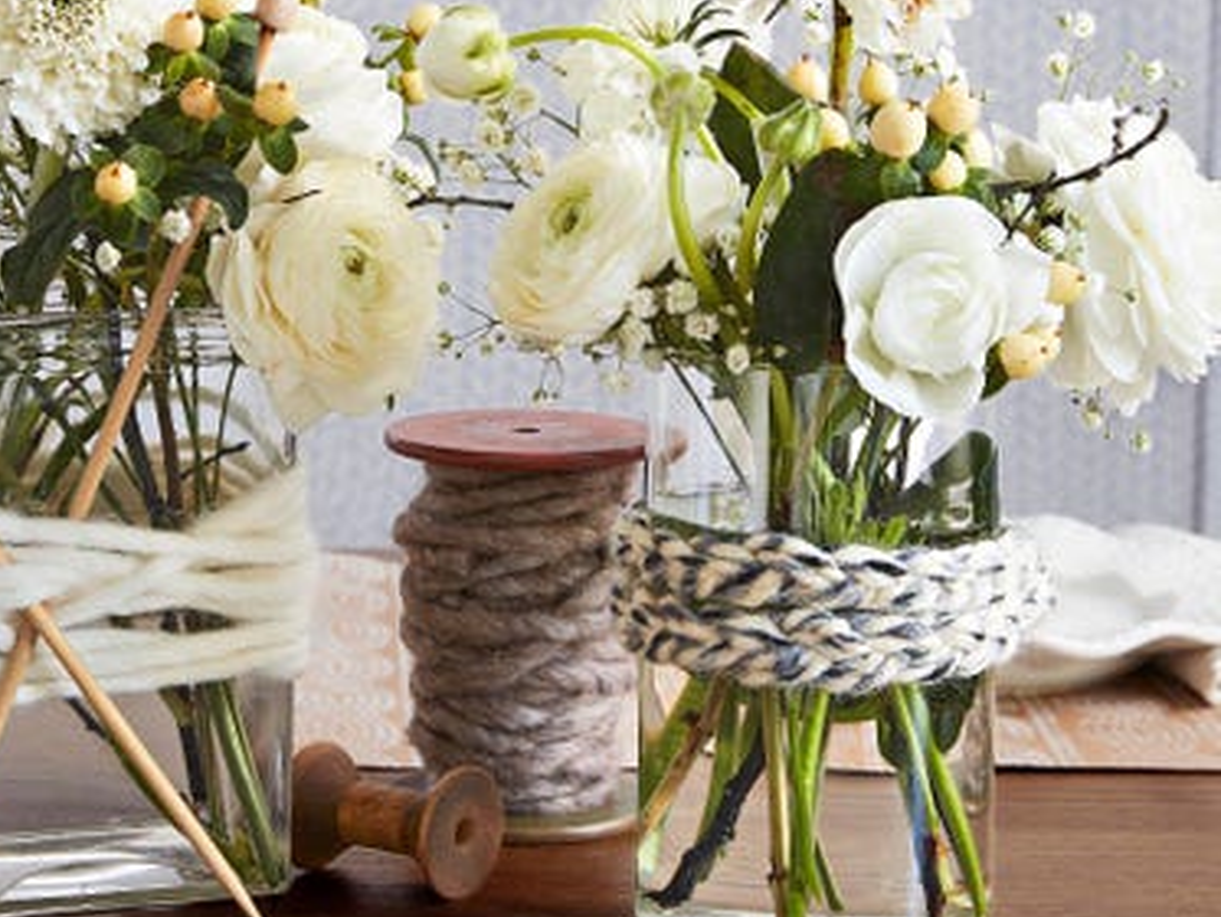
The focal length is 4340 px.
distance from the glass vase seen at <797, 735> to the white yarn wrapped around vase seen at <70, 571> is roughly 18.1 cm
Seen from the camera, the white yarn wrapped around vase seen at <70, 571> lies at a depth of 105.9 cm.
The braided yarn around vase seen at <823, 604> is at a depth of 101.5 cm.
As the crow flies, the square glass vase seen at <139, 646> to the surface at <928, 722> is 19.4 cm.
The glass vase seen at <797, 735> appears at a camera distance of 102.9 cm.
The real-world distance between the braided yarn around vase seen at <823, 604> and the surface at <178, 257> is approximately 17.8 cm.
The camera sees the wooden knitting needle seen at <103, 453> at a depth of 106.6 cm.
